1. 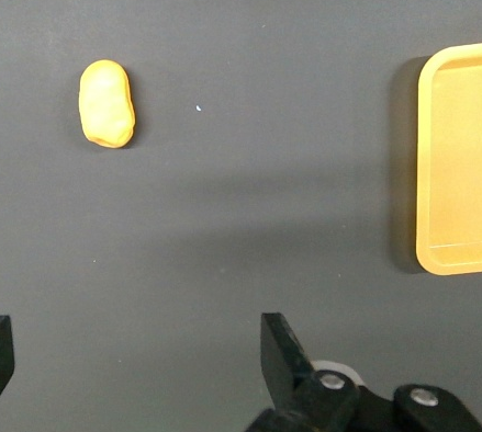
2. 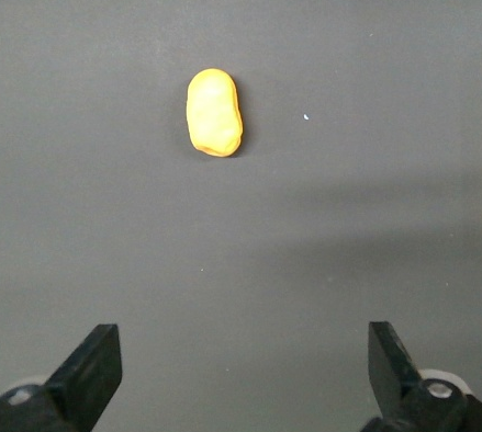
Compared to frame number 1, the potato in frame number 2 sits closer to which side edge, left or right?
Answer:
Right
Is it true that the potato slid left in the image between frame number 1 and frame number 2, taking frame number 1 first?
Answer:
No
